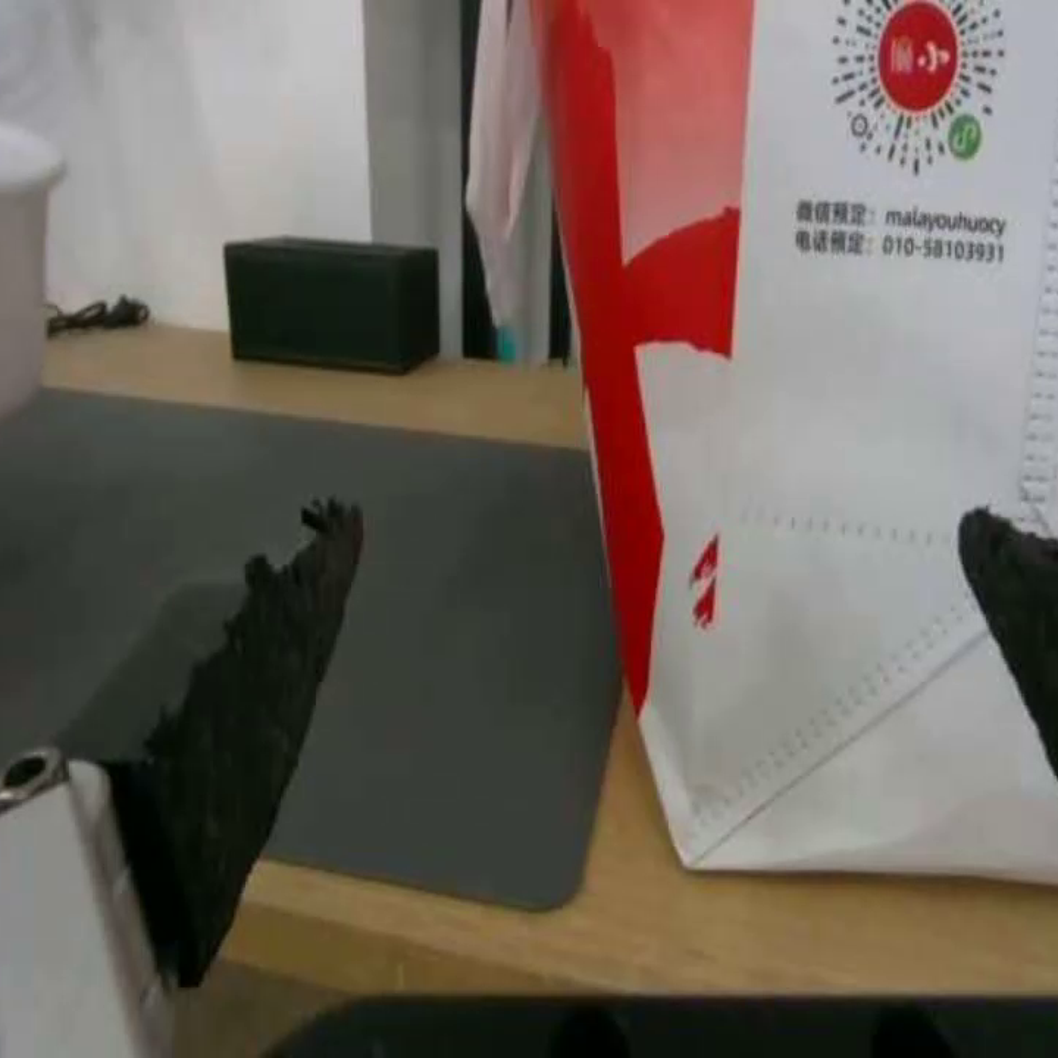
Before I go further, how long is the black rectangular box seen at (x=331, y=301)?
229 mm

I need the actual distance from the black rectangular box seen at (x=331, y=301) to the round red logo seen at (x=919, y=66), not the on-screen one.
696 mm

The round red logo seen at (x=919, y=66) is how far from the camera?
191 mm

